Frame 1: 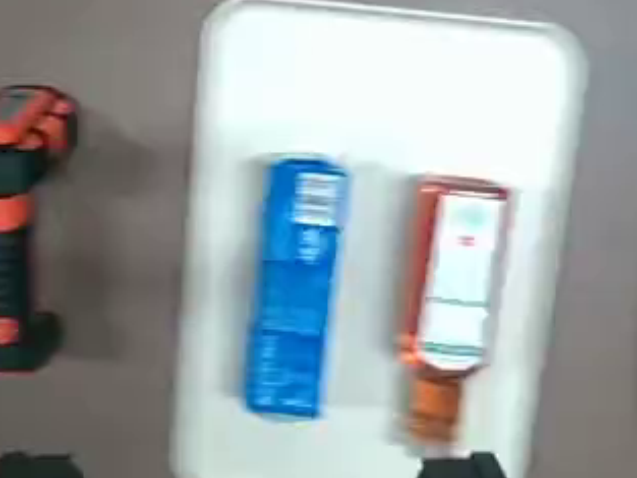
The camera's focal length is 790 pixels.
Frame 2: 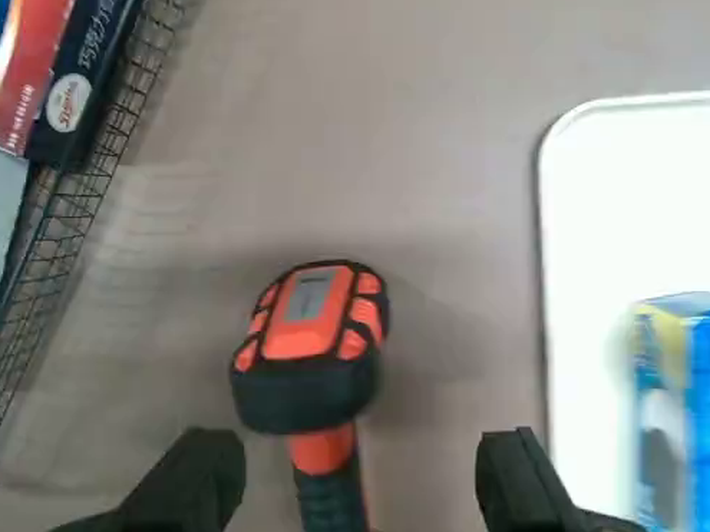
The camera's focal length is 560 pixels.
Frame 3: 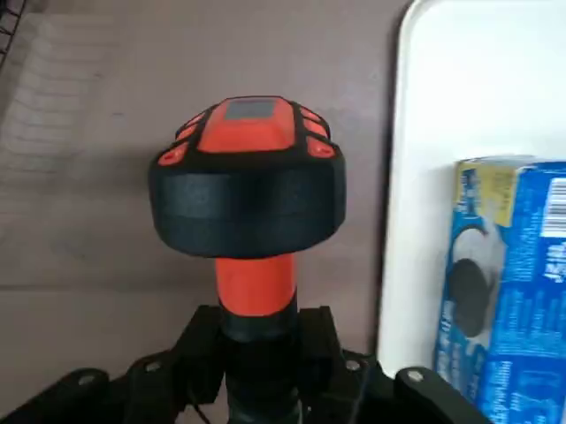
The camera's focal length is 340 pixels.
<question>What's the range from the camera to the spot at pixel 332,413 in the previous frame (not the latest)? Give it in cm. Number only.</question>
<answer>21.3</answer>
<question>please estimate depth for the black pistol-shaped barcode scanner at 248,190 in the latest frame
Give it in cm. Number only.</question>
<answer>8.0</answer>
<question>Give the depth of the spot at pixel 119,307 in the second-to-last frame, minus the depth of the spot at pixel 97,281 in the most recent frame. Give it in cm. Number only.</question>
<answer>6.4</answer>
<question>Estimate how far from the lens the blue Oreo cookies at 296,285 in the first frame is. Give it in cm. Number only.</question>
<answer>52.9</answer>
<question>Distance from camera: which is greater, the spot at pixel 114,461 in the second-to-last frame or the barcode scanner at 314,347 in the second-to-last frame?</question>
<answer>spot at pixel 114,461 in the second-to-last frame</answer>
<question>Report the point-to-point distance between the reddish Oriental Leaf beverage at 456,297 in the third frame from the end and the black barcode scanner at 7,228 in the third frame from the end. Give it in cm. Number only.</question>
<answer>29.5</answer>
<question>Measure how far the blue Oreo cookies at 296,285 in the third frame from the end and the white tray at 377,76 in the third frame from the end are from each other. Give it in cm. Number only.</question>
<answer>16.0</answer>
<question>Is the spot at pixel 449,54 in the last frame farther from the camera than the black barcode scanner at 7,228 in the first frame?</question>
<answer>No</answer>
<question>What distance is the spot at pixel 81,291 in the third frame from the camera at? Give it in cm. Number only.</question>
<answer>27.4</answer>
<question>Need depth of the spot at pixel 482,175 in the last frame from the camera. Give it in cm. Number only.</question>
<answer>21.1</answer>
